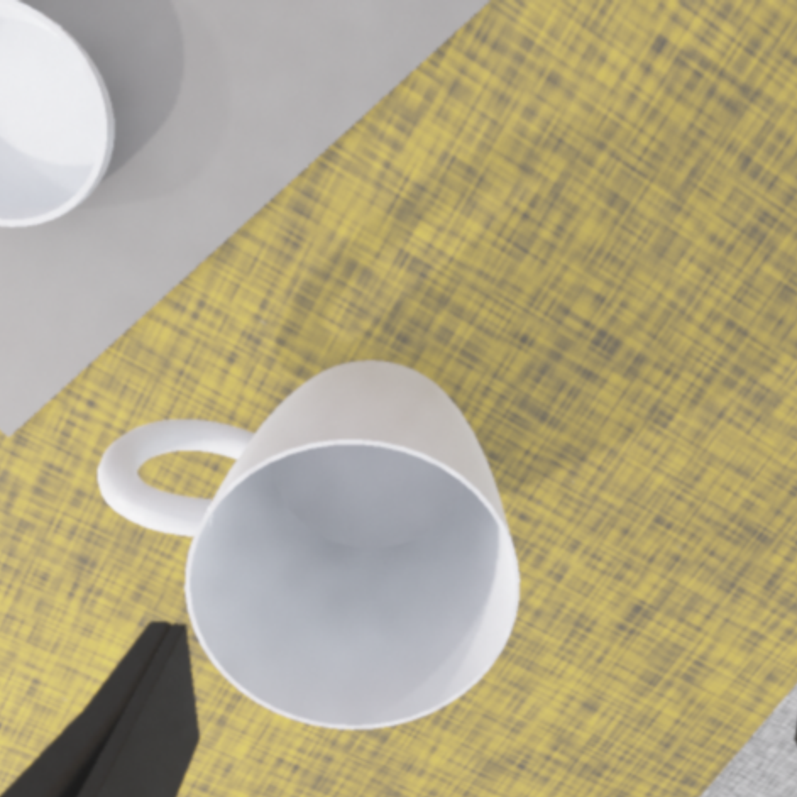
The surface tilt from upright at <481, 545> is 4°.
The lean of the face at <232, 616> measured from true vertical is 1°.
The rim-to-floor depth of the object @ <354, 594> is 8.7 centimetres.
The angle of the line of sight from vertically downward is 18°.
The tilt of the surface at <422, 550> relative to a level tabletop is 82°.
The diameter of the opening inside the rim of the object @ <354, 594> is 8.2 centimetres.
